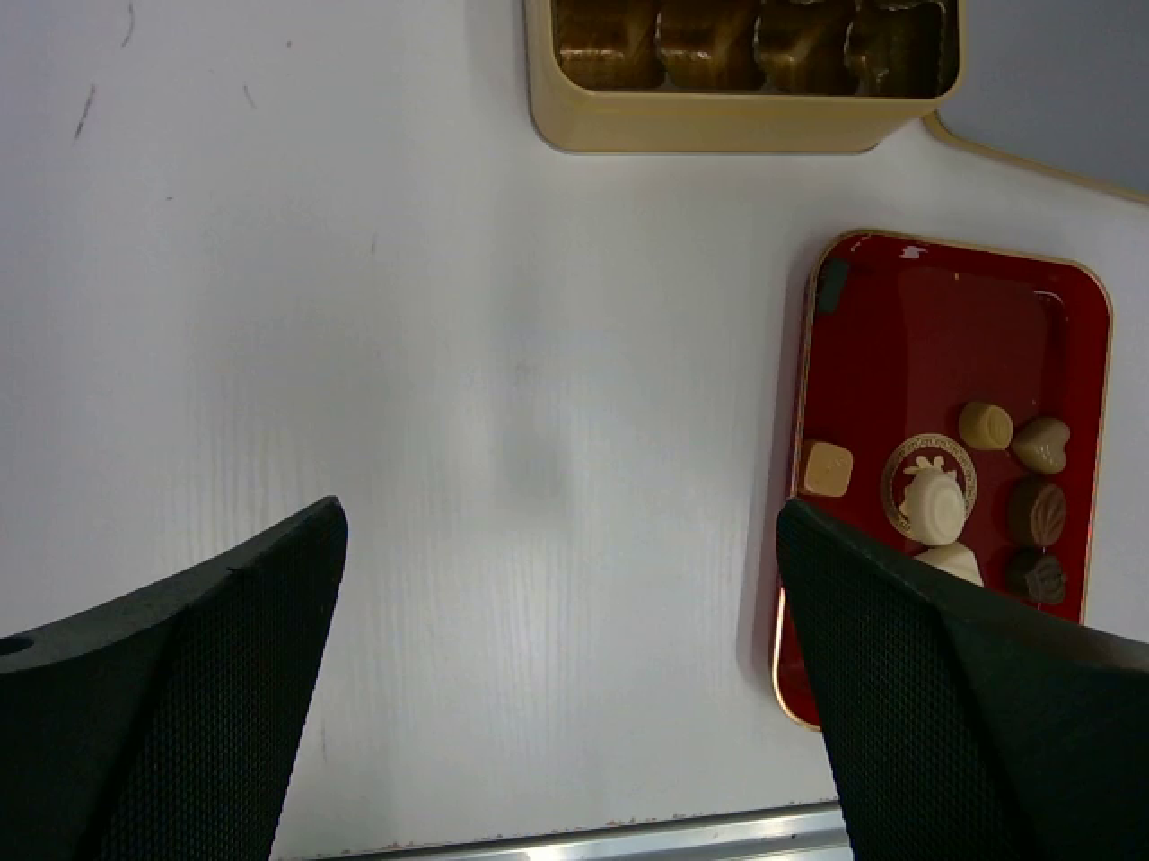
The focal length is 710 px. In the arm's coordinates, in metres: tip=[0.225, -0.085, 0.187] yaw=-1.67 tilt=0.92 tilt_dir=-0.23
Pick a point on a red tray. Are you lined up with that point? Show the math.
Red tray: at (936, 327)
Going straight down, the gripper lands at: (499, 485)
Gap right in the picture ≈ 0.219 m
Gap up in the picture ≈ 0.078 m
Picture right, in the arm's axes = (cos(yaw), sin(yaw)) = (cos(-1.67), sin(-1.67)) = (-0.099, -0.995)
Picture up, in the arm's axes = (-sin(yaw), cos(yaw)) = (0.995, -0.099)
Move = gap right × picture right + gap up × picture up = 0.219 × (-0.099, -0.995) + 0.078 × (0.995, -0.099) = (0.056, -0.226) m
New position = tip + move = (0.225, -0.085) + (0.056, -0.226) = (0.281, -0.311) m
Length of the move = √(0.056² + (-0.226)²) = 0.233 m
Lined up (within 0.02 m)? 0.233 ≥ 0.02, so no
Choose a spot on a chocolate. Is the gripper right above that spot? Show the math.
Chocolate: at (1038, 506)
Going straight down, the gripper lands at: (499, 485)
Gap right in the picture ≈ 0.269 m
Gap up in the picture ≈ -0.013 m
Picture right, in the arm's axes = (cos(yaw), sin(yaw)) = (cos(-1.67), sin(-1.67)) = (-0.099, -0.995)
Picture up, in the arm's axes = (-sin(yaw), cos(yaw)) = (0.995, -0.099)
Move = gap right × picture right + gap up × picture up = 0.269 × (-0.099, -0.995) + (-0.013) × (0.995, -0.099) = (-0.040, -0.266) m
New position = tip + move = (0.225, -0.085) + (-0.040, -0.266) = (0.185, -0.351) m
Length of the move = √((-0.040)² + (-0.266)²) = 0.269 m
Lined up (within 0.02 m)? 0.269 ≥ 0.02, so no
